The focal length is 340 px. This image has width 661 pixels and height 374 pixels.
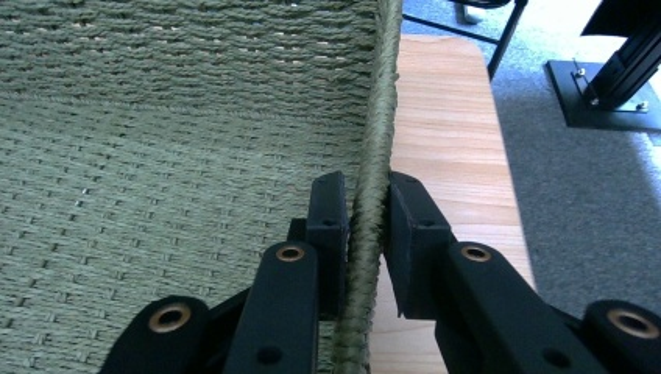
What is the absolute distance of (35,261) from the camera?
0.200 m

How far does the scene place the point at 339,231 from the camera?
77 mm

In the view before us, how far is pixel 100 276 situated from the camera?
0.192 meters

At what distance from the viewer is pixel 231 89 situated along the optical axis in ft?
0.778

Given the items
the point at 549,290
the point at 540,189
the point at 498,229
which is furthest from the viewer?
the point at 540,189

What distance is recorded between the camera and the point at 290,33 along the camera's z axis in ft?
0.643

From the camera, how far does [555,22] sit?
1336 millimetres

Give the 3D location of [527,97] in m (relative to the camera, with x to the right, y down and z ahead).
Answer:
(0.660, -0.301, 1.117)

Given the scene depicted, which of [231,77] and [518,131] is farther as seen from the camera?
[518,131]

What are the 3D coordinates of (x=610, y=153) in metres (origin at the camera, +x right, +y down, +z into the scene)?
(0.834, -0.102, 0.994)

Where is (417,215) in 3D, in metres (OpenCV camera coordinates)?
(0.021, 0.007, 0.080)

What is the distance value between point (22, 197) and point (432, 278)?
10.67 inches

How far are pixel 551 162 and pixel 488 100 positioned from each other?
0.876 m

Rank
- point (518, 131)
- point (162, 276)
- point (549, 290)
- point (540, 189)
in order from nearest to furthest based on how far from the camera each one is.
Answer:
point (162, 276) < point (549, 290) < point (540, 189) < point (518, 131)

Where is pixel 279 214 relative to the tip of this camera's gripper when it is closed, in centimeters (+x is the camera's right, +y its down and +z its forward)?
(-3.9, 0.8, 9.6)

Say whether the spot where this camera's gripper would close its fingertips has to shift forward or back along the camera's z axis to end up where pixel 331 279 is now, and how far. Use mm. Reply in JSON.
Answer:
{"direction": "back", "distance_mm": 34}

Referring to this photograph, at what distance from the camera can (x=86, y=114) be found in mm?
261

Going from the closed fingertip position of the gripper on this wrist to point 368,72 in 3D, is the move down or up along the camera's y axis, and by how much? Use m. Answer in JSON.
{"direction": "up", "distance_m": 0.080}

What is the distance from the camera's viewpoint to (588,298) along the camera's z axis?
775 millimetres

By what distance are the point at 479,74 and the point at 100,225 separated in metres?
0.308

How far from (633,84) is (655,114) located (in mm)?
141

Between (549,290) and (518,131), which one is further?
(518,131)

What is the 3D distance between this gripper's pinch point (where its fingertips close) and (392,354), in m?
0.103

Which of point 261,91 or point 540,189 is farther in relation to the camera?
point 540,189

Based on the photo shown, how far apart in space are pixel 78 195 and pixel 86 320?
88 mm

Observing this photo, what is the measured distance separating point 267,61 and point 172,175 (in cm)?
9.9

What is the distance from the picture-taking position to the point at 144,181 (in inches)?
8.95
